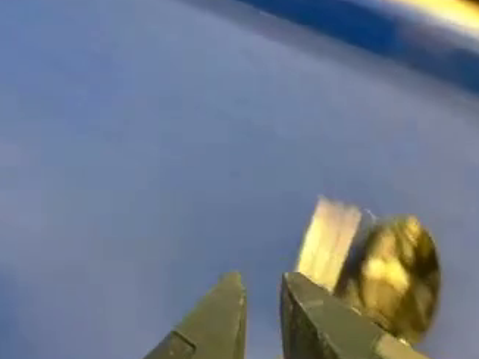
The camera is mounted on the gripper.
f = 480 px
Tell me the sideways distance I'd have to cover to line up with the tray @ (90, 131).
96 millimetres to the left.
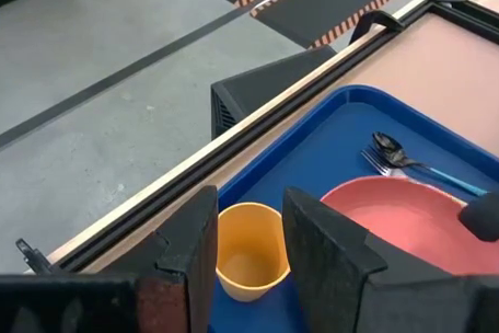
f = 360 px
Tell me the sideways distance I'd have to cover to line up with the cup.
30 millimetres to the right.
